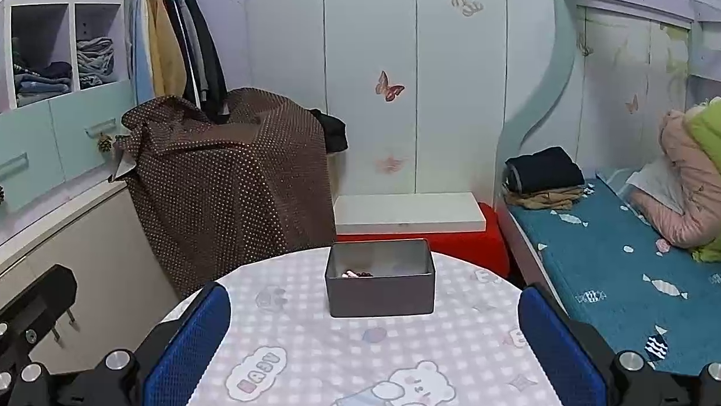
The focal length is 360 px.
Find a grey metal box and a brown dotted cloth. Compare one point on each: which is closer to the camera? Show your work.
Grey metal box: pixel (401, 288), depth ≈ 45.4 cm
Brown dotted cloth: pixel (235, 193), depth ≈ 88.4 cm
Compare the depths: 45.4 < 88.4
Closer: grey metal box
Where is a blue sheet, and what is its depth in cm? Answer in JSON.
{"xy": [601, 277], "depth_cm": 89.9}
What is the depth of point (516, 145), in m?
1.545
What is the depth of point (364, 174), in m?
1.676
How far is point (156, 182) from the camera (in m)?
0.920
